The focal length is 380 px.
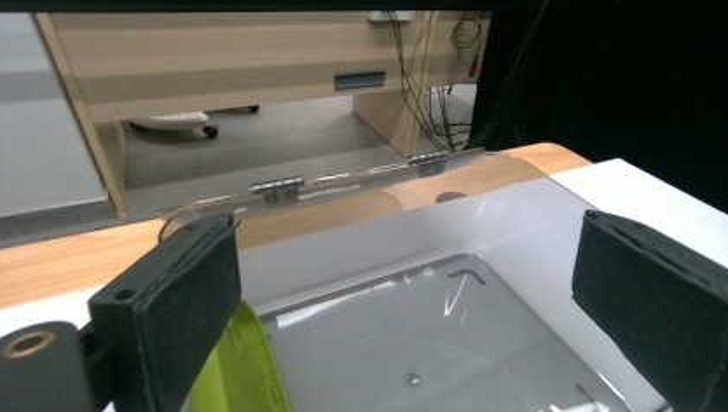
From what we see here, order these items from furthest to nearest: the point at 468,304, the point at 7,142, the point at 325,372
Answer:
the point at 7,142 > the point at 468,304 > the point at 325,372

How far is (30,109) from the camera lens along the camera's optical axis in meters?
1.02

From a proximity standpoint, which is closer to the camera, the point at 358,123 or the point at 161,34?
the point at 161,34

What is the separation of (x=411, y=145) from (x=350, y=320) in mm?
1550

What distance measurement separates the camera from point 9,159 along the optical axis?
1.07 metres

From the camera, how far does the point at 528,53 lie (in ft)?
4.17

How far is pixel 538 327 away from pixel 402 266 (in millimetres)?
109

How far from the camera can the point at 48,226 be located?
1200 millimetres

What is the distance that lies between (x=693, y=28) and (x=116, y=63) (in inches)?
63.98

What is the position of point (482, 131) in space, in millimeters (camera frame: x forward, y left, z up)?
(1491, -469, 293)

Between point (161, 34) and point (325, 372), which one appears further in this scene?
point (161, 34)

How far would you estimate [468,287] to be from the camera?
0.30 metres

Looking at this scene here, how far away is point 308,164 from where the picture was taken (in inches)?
64.98

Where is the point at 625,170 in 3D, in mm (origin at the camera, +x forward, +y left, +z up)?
(477, -335, 46)

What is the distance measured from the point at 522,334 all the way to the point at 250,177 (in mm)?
1420

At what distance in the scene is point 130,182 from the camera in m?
1.46

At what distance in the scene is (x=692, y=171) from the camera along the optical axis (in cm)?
112.0

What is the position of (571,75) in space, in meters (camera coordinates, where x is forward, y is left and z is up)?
(1.376, -0.764, 0.478)

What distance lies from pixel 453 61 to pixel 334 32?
58.1 centimetres

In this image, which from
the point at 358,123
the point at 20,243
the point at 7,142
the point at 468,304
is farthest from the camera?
the point at 358,123

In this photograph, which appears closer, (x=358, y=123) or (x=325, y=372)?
(x=325, y=372)

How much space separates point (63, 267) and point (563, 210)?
384mm

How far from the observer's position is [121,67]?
3.577 ft
